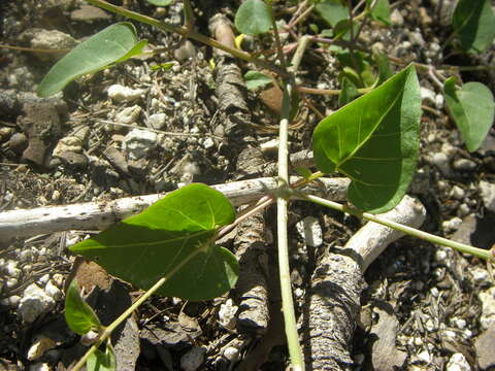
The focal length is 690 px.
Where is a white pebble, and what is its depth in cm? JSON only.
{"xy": [124, 93], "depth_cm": 25.6}
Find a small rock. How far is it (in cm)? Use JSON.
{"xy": [50, 42], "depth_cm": 25.4}
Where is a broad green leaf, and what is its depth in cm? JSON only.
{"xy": [171, 245], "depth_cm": 20.6}
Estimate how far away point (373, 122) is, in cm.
19.4
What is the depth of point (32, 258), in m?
0.22
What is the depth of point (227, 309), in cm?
22.3
